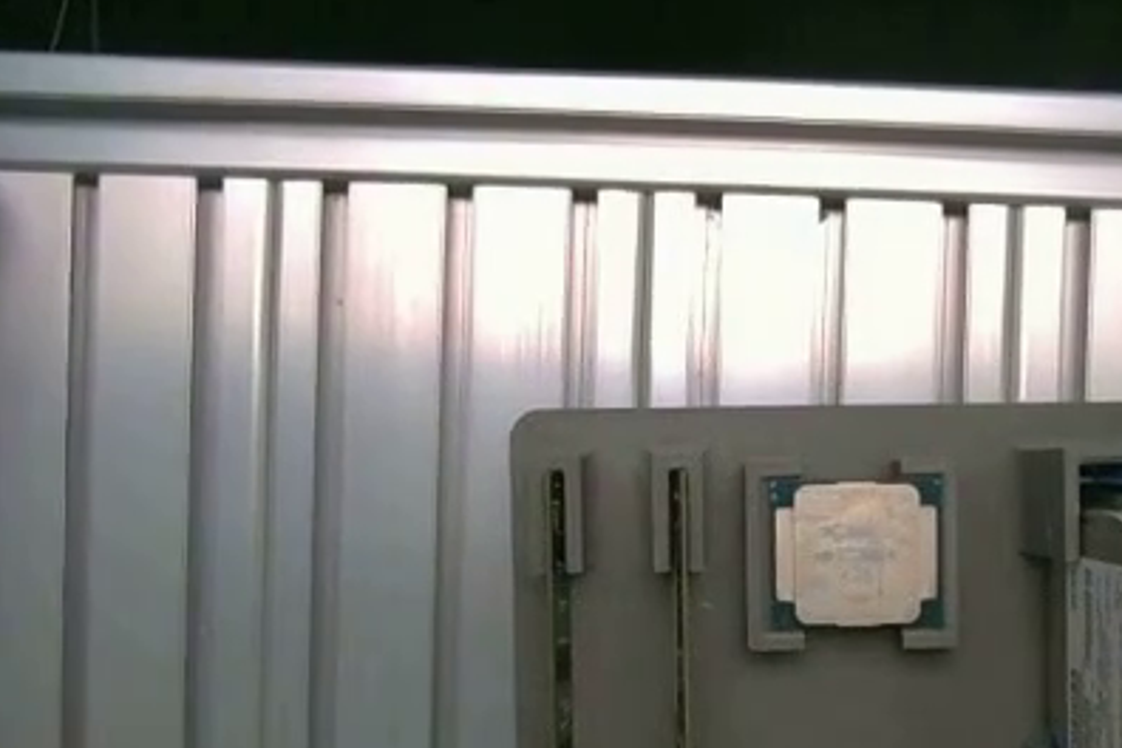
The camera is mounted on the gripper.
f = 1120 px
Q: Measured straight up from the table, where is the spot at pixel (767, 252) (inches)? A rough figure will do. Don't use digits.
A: Zero inches.
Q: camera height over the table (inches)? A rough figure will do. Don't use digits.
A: Fourteen inches.
